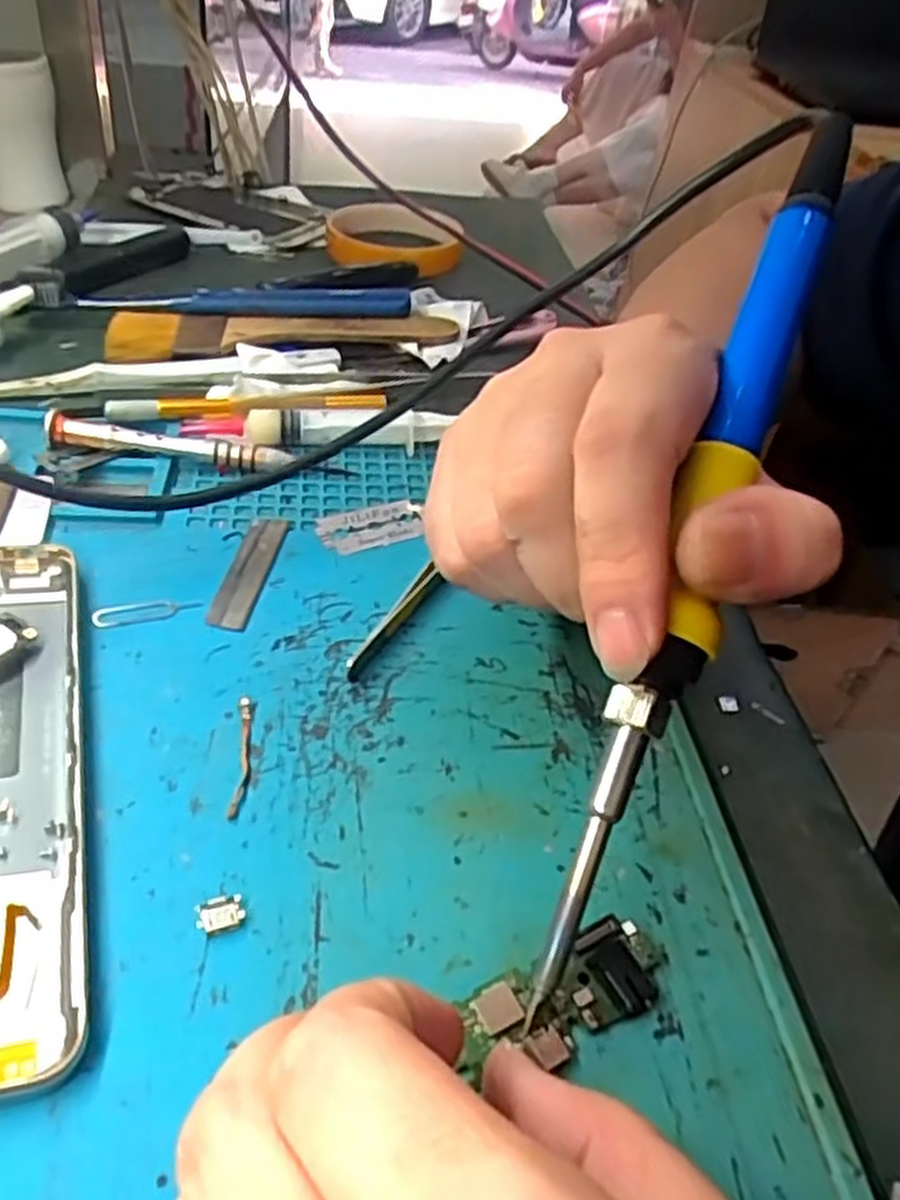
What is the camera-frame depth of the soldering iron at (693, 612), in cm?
18.2
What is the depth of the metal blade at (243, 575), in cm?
27.7
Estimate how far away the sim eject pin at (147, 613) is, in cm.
26.0
